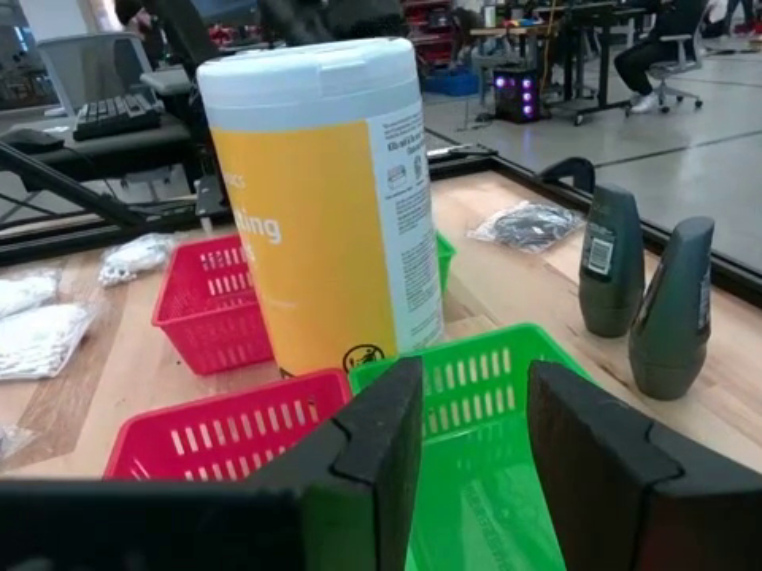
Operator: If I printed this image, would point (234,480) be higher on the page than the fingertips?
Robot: no
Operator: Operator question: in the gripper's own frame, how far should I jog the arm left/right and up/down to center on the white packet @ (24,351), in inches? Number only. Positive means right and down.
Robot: (-13.1, 5.3)
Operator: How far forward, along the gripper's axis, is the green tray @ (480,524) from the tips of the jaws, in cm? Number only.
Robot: 9.7
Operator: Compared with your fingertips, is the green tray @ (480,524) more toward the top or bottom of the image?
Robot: bottom
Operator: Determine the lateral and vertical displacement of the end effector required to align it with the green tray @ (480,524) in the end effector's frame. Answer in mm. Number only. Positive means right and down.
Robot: (15, 140)
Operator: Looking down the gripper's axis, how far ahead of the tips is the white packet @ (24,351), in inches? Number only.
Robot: 10.5
